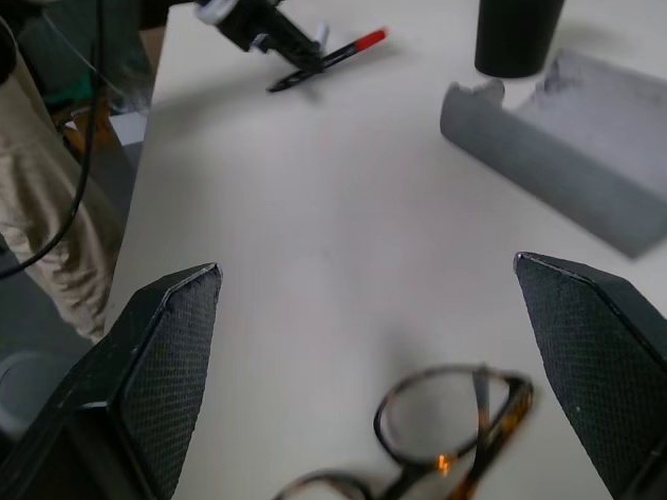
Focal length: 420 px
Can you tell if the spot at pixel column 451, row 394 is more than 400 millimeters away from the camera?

no

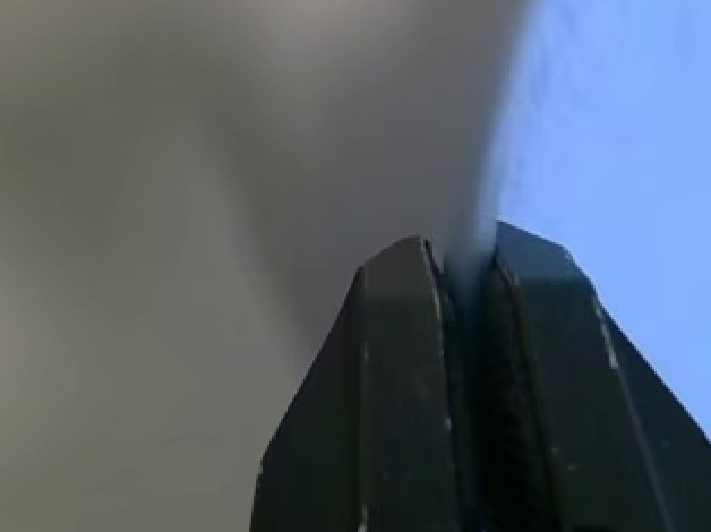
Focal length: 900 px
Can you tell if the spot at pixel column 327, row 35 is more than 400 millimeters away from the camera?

no

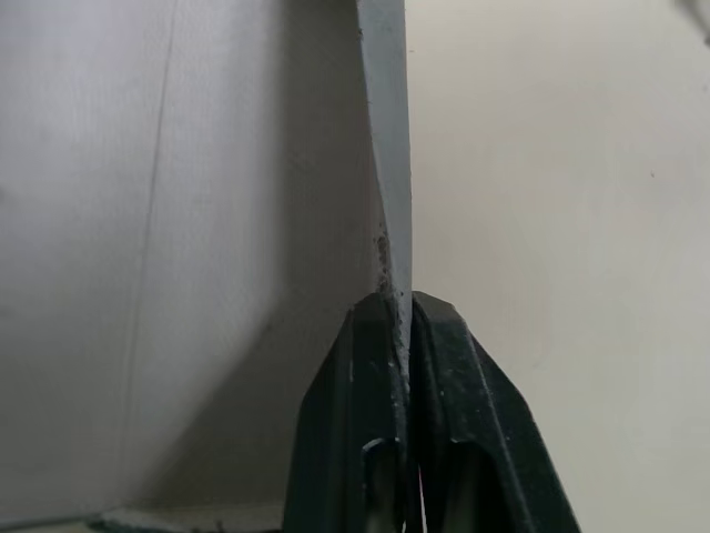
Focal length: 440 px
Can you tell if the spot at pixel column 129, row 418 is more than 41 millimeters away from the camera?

yes

